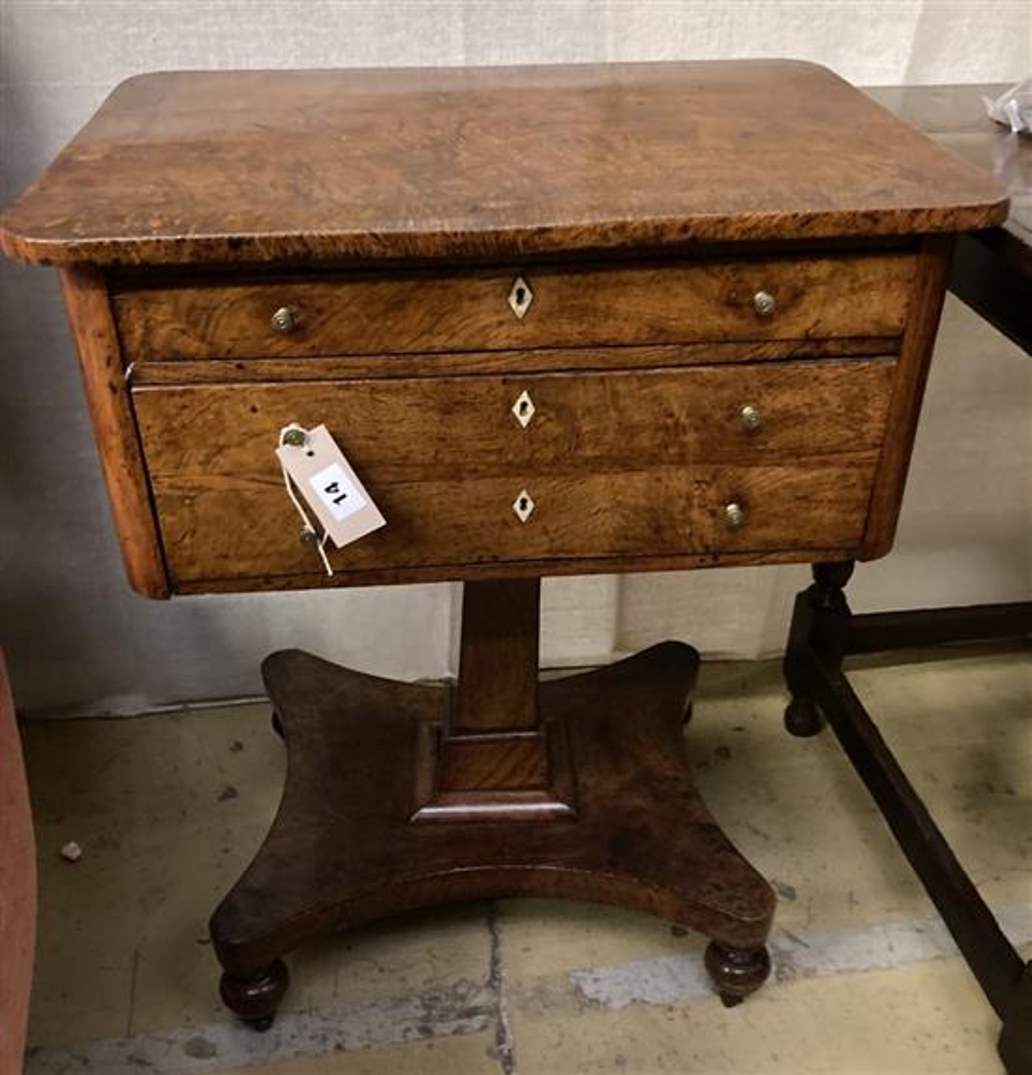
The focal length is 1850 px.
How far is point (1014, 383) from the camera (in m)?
1.56
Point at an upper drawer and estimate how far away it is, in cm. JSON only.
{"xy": [520, 310], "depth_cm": 103.8}
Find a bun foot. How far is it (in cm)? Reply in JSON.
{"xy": [256, 995], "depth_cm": 129.4}
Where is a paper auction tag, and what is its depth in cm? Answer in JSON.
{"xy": [331, 486], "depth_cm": 105.6}
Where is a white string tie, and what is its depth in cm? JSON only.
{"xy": [297, 501], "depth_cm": 107.6}
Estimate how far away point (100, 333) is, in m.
1.02
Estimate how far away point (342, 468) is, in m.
1.06
